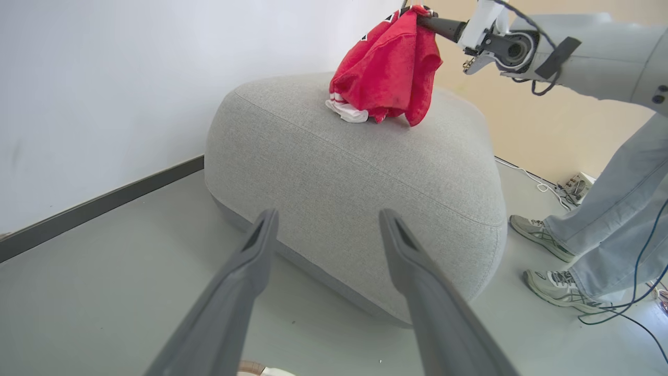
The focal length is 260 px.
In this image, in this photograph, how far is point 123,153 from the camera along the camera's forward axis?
0.535 m

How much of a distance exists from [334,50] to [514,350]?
1191mm

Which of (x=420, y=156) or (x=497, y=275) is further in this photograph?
(x=497, y=275)

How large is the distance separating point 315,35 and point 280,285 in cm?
85.0

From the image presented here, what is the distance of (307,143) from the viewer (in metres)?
0.397

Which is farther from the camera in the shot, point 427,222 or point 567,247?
point 567,247

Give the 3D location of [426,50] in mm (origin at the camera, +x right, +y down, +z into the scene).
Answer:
(133, -188, 364)

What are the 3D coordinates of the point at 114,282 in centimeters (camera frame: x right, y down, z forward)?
(-39.8, 18.3, 44.5)

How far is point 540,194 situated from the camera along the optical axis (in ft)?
4.834

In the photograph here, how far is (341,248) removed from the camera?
1.372 ft

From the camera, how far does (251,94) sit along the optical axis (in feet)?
1.440

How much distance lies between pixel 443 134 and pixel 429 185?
16.7 centimetres

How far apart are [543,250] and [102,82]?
4.654ft

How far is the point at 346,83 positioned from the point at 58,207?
1.918ft

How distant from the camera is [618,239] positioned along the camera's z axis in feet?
2.137

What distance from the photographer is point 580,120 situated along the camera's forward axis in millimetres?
1452

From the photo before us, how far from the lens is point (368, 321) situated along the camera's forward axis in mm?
535

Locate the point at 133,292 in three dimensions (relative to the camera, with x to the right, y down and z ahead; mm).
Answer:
(-358, 198, 444)

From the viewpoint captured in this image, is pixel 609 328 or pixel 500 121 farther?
pixel 500 121

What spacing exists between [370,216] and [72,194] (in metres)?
0.573

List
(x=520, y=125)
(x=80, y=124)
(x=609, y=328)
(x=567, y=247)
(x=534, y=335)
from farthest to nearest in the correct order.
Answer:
(x=520, y=125), (x=567, y=247), (x=609, y=328), (x=534, y=335), (x=80, y=124)

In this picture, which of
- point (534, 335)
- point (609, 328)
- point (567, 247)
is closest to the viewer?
point (534, 335)

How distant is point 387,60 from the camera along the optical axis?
14.34 inches
